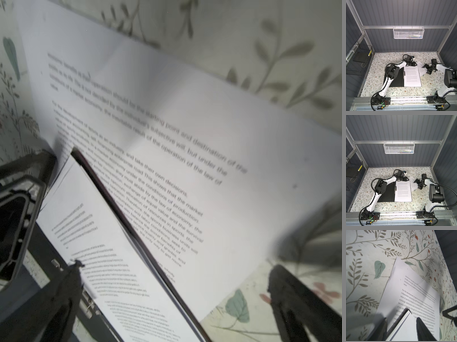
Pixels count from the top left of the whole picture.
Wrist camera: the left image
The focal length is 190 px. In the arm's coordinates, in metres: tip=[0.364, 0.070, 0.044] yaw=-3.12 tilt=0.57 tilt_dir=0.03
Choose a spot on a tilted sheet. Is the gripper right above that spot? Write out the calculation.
Tilted sheet: pixel (178, 117)
Spot straight below the gripper: (203, 230)
Error right in the picture ≈ -0.018 m
Error up in the picture ≈ 0.064 m
Picture right, in the arm's axes = (cos(yaw), sin(yaw)) = (cos(-3.12), sin(-3.12)) = (-1.000, -0.022)
Picture up, in the arm's axes = (-sin(yaw), cos(yaw)) = (0.022, -1.000)
Move = error right × picture right + error up × picture up = -0.018 × (-1.000, -0.022) + 0.064 × (0.022, -1.000) = (0.019, -0.064) m
Target = tip + move = (0.364, 0.070) + (0.019, -0.064) = (0.383, 0.006) m
Distance to move = √(0.019² + (-0.064)²) = 0.067 m
Lined up (within 0.02 m)? 0.067 ≥ 0.02, so no
